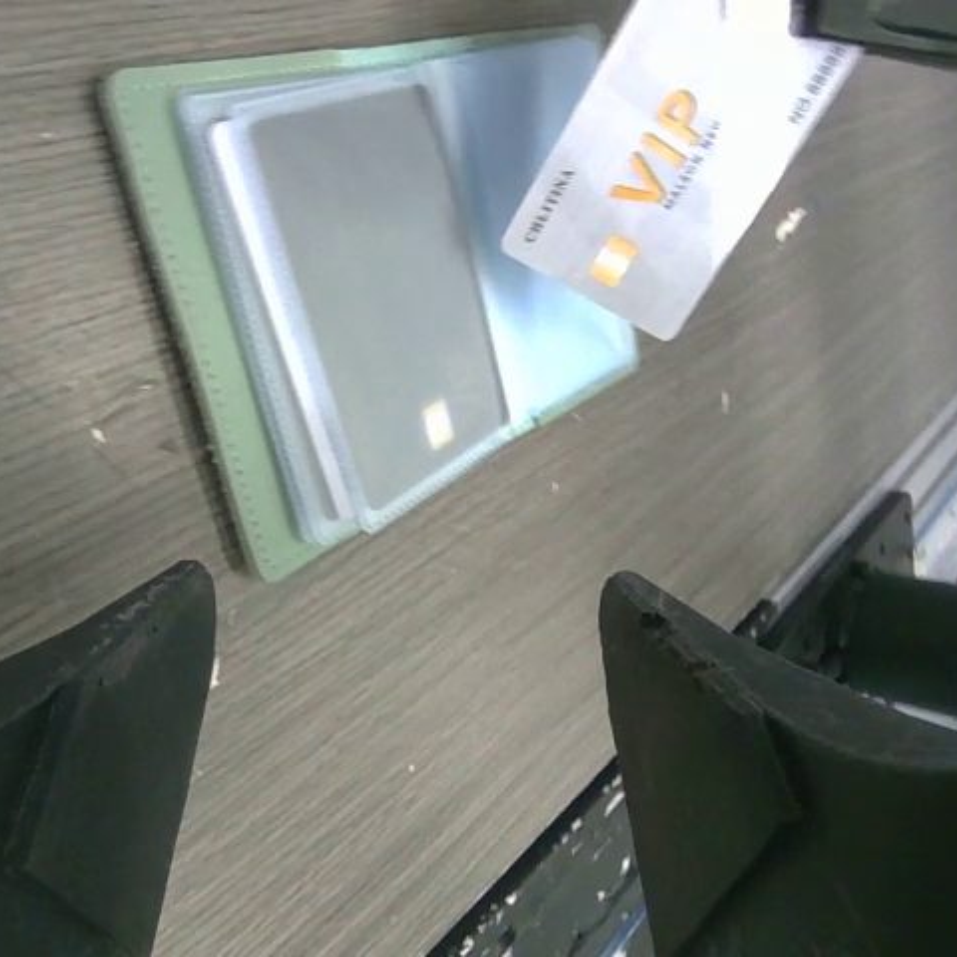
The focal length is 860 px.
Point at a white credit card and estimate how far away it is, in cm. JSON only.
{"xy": [708, 94], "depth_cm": 19.0}
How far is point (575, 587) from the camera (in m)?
0.277
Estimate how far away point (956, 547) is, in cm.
58.5
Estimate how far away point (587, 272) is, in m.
0.205
